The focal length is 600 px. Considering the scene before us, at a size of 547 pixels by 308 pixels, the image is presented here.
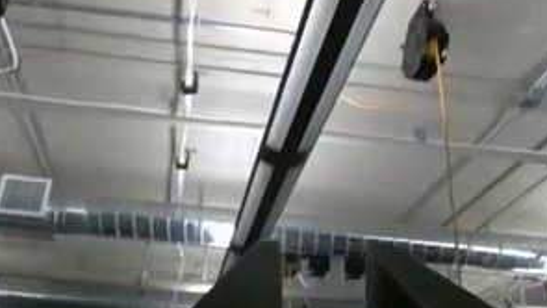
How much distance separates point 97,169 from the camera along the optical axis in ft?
11.802

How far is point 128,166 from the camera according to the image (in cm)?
354.6

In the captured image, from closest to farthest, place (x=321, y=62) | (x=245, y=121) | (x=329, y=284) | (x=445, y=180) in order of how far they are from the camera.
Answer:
(x=321, y=62)
(x=245, y=121)
(x=445, y=180)
(x=329, y=284)

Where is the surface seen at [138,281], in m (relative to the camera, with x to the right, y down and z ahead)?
(-1.131, 1.060, 4.918)

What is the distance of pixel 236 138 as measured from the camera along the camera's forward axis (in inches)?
128.75

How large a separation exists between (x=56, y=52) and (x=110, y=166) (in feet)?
3.323

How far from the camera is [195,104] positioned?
2.994 m

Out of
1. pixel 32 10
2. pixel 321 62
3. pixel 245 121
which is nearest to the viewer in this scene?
pixel 321 62

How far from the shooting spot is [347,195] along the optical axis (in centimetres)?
385.5

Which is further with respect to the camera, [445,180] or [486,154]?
[445,180]

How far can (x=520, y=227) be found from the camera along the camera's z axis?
4.228 m

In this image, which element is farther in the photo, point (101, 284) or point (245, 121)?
point (101, 284)

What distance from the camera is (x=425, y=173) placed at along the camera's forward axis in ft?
11.846

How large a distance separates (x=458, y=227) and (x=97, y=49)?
280.7cm

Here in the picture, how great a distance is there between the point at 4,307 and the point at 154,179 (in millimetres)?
2277

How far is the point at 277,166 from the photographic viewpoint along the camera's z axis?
2260 millimetres

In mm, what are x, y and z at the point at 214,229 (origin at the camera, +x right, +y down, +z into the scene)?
(-380, 479, 3777)

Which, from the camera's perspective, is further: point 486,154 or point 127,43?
point 486,154

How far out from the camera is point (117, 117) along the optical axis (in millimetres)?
3165

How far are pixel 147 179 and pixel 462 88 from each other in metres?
1.923

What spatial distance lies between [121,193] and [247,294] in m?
3.870

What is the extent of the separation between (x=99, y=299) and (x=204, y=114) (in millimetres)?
2539

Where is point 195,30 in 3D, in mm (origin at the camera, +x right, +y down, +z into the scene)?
(-330, -519, 2513)
